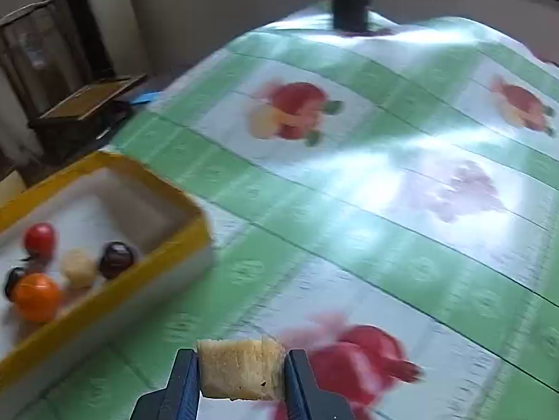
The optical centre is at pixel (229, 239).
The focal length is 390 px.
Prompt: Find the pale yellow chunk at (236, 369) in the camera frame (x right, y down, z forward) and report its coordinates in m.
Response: [0.001, 0.031, 0.111]

